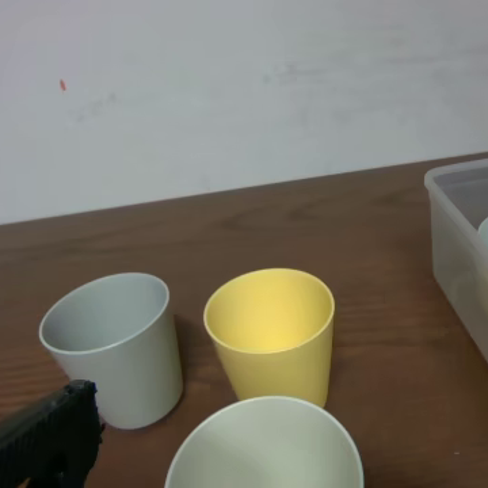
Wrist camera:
Someone sharing the camera's viewpoint is told to glance toward the pale round plastic cup at pixel x=129, y=359. With 12 o'clock straight ahead, should they glance nearer 9 o'clock or 3 o'clock?
A: 3 o'clock B: 9 o'clock
Answer:
B
Camera's view: is leftward or rightward the way to push the yellow cup at pixel x=267, y=313 so it ends up touching the pale round plastic cup at pixel x=129, y=359?
A: rightward B: leftward
Answer:
B
